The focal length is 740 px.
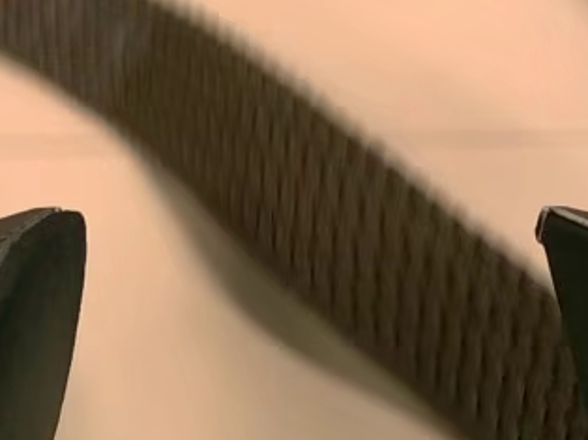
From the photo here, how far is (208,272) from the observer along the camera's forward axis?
0.151m

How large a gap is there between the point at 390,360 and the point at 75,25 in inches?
4.81

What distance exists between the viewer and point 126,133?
0.588ft

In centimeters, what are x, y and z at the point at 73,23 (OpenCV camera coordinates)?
(-5.9, -5.3, 19.6)

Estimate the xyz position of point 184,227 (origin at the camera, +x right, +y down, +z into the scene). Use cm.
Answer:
(-2.3, 0.2, 15.7)

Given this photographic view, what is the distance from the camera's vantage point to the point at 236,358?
14.0 centimetres

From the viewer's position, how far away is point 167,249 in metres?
0.155

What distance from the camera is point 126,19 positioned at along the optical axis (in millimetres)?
191

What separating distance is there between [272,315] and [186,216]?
3.1 cm

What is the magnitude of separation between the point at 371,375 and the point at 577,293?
2.04 inches

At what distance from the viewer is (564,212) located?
97 millimetres

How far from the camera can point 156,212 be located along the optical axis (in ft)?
0.529

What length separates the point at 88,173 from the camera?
6.79 inches

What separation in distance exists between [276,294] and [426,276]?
30 millimetres

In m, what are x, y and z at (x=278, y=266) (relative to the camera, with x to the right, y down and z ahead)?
(-0.003, 0.010, 0.154)

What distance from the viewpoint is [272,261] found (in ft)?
0.508
